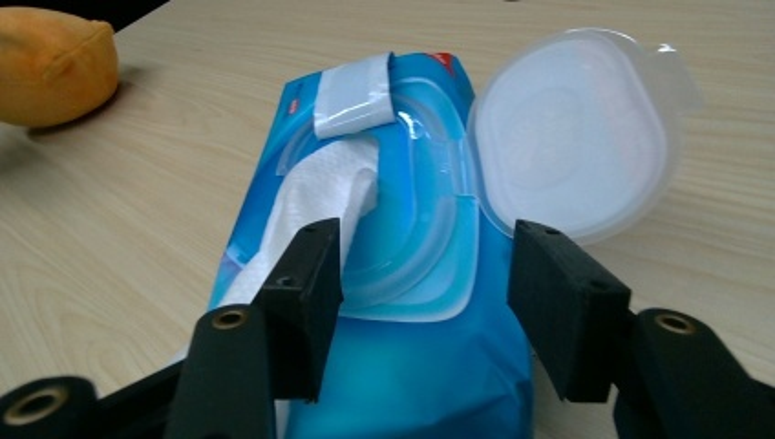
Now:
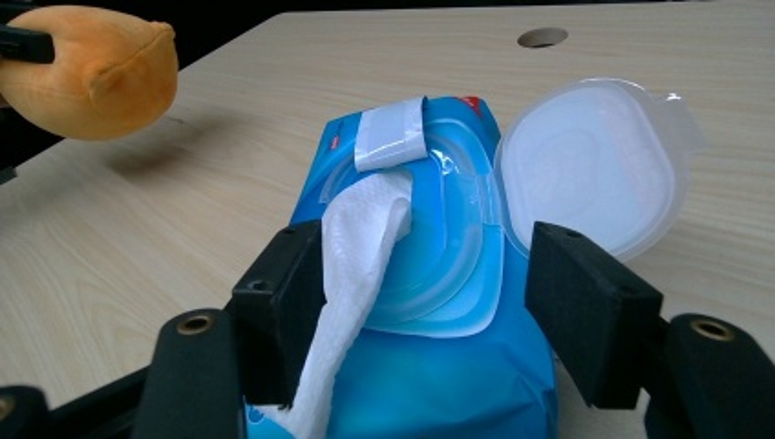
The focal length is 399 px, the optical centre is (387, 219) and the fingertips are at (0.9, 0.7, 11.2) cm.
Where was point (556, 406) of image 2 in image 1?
[531, 398]
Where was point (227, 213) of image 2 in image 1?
[182, 185]
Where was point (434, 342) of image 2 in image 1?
[404, 329]
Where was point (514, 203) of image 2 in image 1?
[490, 173]
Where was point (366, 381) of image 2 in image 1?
[336, 376]
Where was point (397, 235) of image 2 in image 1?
[361, 210]
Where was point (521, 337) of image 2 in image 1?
[496, 322]
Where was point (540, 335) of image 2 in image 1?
[518, 328]
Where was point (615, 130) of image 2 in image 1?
[600, 88]
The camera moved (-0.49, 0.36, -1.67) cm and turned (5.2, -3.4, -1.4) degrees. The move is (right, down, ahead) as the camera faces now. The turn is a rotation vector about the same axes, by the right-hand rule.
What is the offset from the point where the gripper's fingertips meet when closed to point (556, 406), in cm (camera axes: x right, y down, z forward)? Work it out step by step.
Same point in image 1: (531, 398)
Lens distortion: small
Corrected for the turn = (531, 398) rotated by (-5.2, 3.4, 1.4) degrees = (561, 453)
Parallax in y = 453 − 406 = 47 px
Pixels from centre = 453 − 219 = 234 px
Depth = (focal length × move down − pixels from centre × move ahead) ÷ parallax = (399 × 0.36 − 234 × (-1.67)) ÷ 47 = (143.64 − (-390.78)) ÷ 47 = 534.42 ÷ 47 = 11.4 cm
Right of the camera = (x − centre x) × depth ÷ focal length = (556 − 387) × 11.4 ÷ 399 = 4.8 cm
Down from the camera = (y − centre y) × depth ÷ focal length = (406 − 219) × 11.4 ÷ 399 = 5.3 cm
Offset = (right, down, depth) − fingertips = (4.8, 5.3, 11.4) − (0.9, 0.7, 11.2) = (3.9, 4.6, 0.2) cm
Between the fingers? no
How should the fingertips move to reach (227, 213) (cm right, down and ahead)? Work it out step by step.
Same point in image 1: (182, 185)
Lens distortion: small
Corrected for the turn = (182, 185) rotated by (-5.2, 3.4, 1.4) degrees = (212, 217)
Parallax in x = 212 − 227 = -15 px
Pixels from centre = 212 − 387 = -175 px
Depth = (focal length × move right − pixels from centre × move ahead) ÷ parallax = (399 × (-0.49) − (-175) × (-1.67)) ÷ (-15) = (-195.51 − 292.25) ÷ (-15) = -487.76 ÷ (-15) = 32.5 cm
Right of the camera = (x − centre x) × depth ÷ focal length = (227 − 387) × 32.5 ÷ 399 = -13.0 cm
Down from the camera = (y − centre y) × depth ÷ focal length = (213 − 219) × 32.5 ÷ 399 = -0.5 cm
Offset = (right, down, depth) − fingertips = (-13.0, -0.5, 32.5) − (0.9, 0.7, 11.2) = (-13.9, -1.2, 21.3) cm
Between the fingers? no
